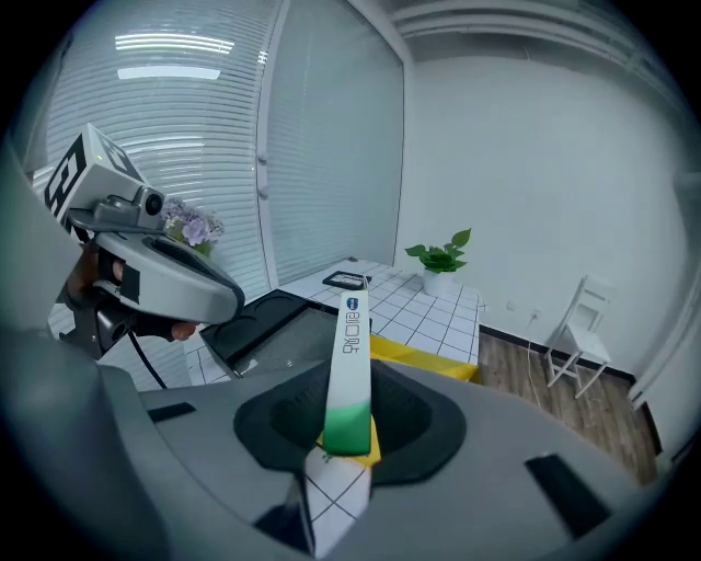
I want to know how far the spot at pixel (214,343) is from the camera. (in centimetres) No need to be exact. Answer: 22 cm or so.
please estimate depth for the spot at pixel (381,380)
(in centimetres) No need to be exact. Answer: 8 cm from the camera.
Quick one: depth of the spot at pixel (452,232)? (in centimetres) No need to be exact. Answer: I'd say 121 cm.
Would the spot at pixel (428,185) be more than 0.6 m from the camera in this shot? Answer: Yes
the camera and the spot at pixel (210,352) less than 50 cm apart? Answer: Yes
